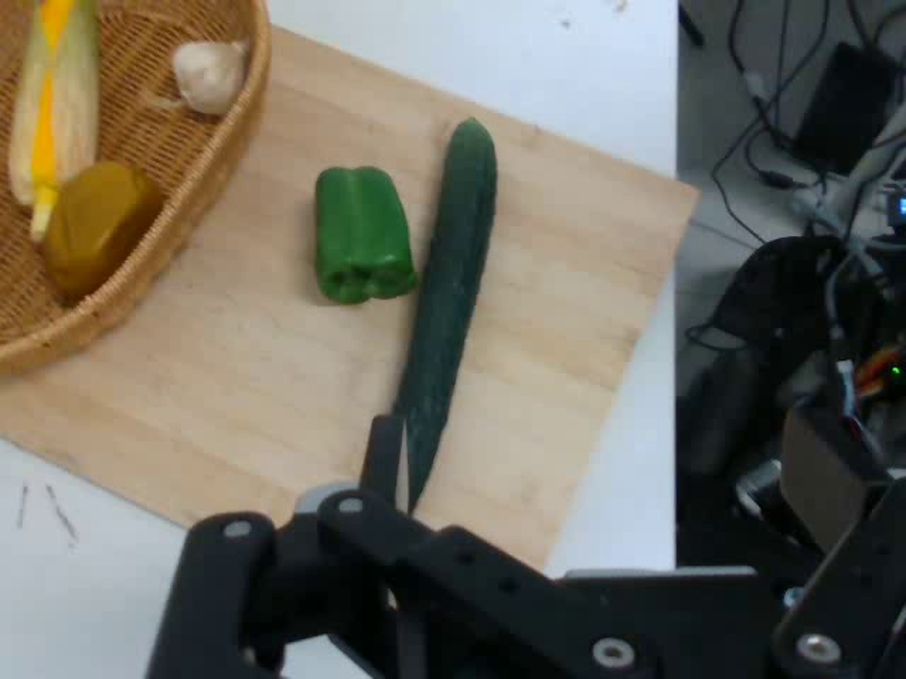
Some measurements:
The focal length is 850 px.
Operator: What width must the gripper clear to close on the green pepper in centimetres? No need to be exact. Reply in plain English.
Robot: Close to 6 centimetres.
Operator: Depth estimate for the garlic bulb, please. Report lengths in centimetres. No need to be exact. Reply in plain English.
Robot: About 58 centimetres.
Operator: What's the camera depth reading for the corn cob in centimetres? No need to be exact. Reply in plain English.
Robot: Close to 57 centimetres.
